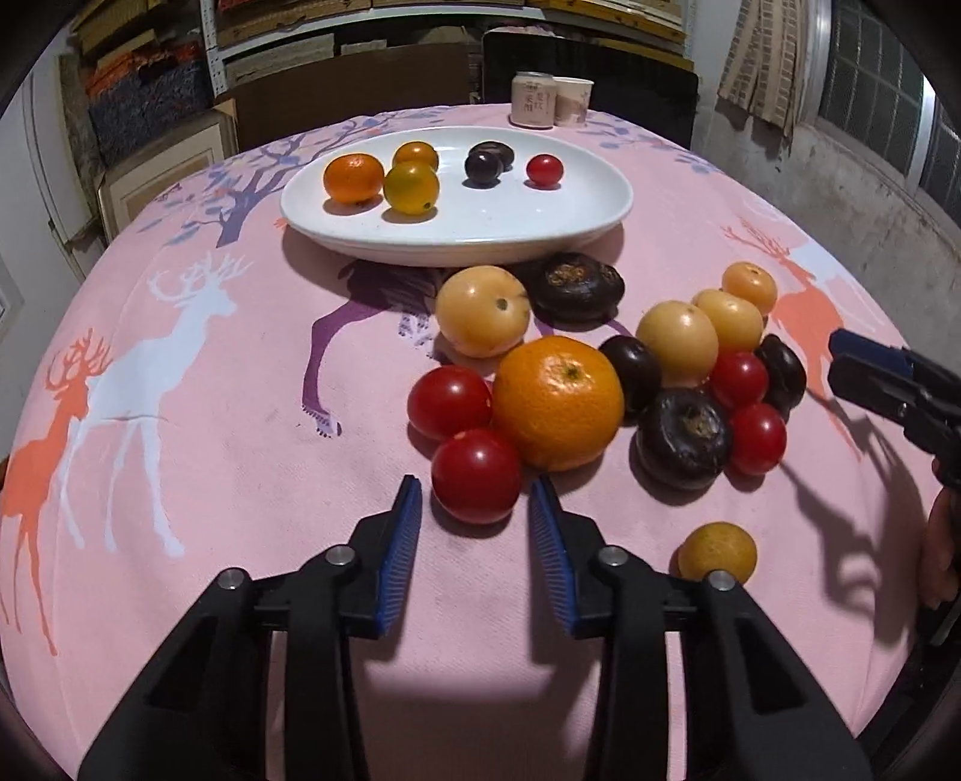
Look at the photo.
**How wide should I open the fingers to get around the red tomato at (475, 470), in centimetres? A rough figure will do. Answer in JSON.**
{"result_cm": 3}

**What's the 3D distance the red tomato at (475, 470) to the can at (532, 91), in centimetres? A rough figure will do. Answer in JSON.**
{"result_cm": 54}

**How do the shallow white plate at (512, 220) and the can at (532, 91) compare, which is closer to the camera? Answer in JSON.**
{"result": "shallow white plate"}

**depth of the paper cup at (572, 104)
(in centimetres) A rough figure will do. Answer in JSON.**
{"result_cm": 42}

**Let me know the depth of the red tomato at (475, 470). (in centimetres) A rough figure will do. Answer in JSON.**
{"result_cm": 11}

